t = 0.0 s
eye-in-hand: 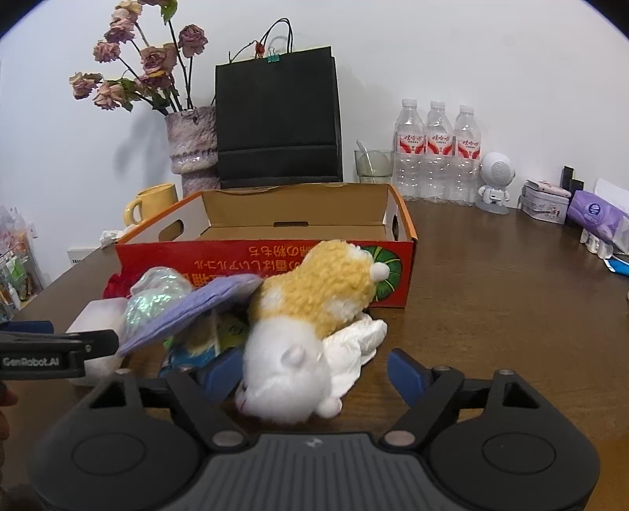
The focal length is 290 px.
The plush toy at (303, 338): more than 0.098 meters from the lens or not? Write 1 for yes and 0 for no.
1

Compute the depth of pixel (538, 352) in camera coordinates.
approximately 0.204 meters

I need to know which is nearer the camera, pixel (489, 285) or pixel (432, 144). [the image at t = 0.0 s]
pixel (489, 285)

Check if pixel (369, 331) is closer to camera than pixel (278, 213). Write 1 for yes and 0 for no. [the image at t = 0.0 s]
1

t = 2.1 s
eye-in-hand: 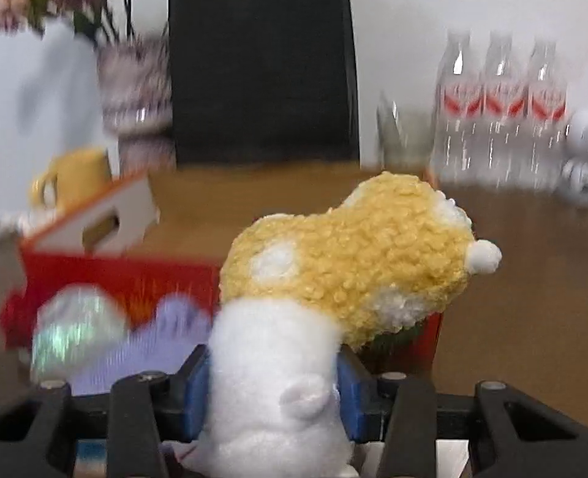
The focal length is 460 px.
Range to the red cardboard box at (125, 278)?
approximately 0.310 meters

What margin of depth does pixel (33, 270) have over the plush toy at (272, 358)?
approximately 0.207 meters

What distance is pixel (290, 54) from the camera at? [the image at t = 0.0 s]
approximately 0.438 meters

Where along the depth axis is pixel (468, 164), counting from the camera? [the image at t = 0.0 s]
approximately 0.523 meters

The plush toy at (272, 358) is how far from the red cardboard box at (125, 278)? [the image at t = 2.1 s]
approximately 0.219 meters

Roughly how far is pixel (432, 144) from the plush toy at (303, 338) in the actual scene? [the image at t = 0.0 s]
approximately 0.535 meters

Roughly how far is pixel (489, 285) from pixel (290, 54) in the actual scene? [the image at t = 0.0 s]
approximately 0.530 meters

